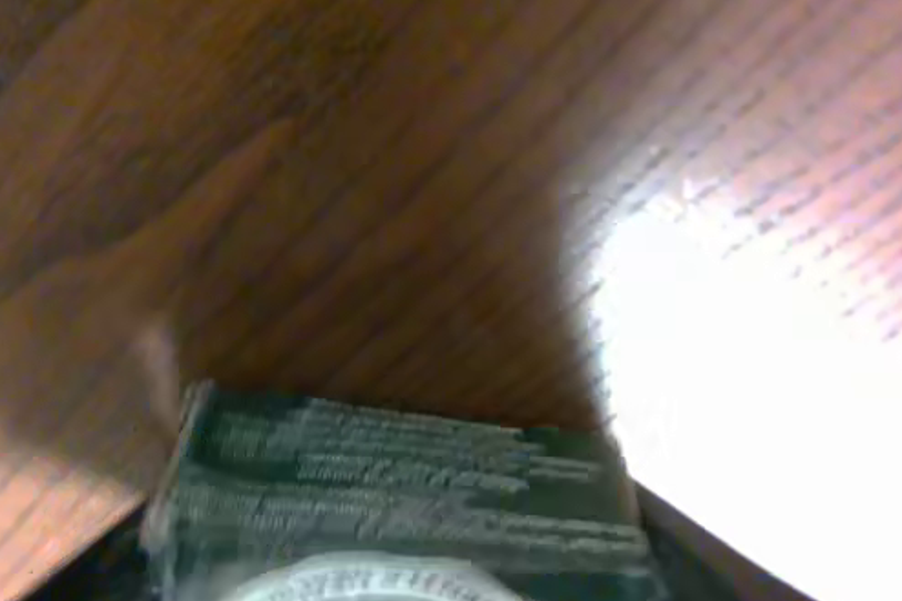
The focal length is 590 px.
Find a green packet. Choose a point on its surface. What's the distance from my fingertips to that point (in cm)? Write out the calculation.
Where the fingertips would meet: at (376, 533), depth ≈ 9.5 cm
Green packet: at (356, 527), depth ≈ 6.6 cm
Forward = object depth − fingertip depth = 6.6 − 9.5 = -2.9 cm
Right of the fingertips ≈ -0.2 cm
Down from the fingertips ≈ -1.1 cm
Total distance = √(forward² + right² + down²) = √((-2.9)² + (-0.2)² + (-1.1)²) = 3.1 cm
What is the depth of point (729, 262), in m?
0.075
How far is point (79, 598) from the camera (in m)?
0.062
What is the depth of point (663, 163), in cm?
6.9
